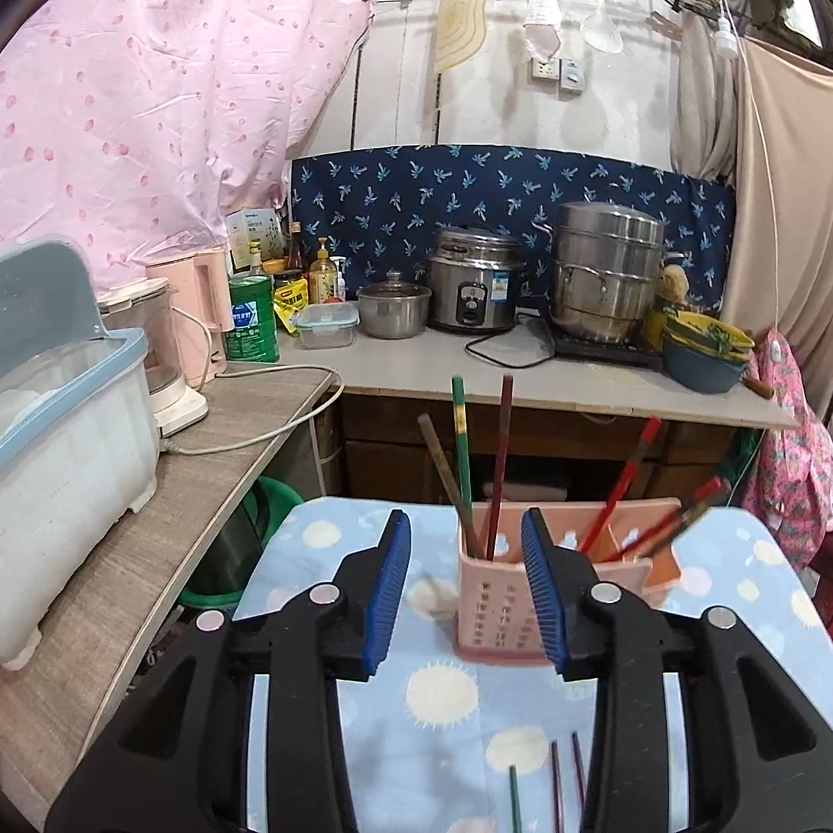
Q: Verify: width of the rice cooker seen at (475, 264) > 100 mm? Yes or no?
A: Yes.
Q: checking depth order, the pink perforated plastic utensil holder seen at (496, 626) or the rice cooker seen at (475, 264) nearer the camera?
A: pink perforated plastic utensil holder
